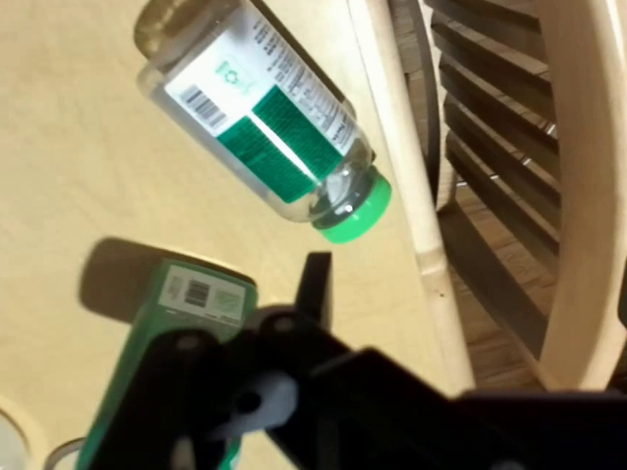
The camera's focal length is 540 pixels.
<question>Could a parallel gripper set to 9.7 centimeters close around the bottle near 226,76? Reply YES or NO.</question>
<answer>YES</answer>
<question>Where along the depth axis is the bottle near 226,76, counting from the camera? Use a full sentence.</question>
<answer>From the viewpoint of this photo, the bottle near 226,76 is 27.8 centimeters away.</answer>
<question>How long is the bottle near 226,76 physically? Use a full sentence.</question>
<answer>The real-world length of the bottle near 226,76 comes to approximately 18.4 centimeters.</answer>
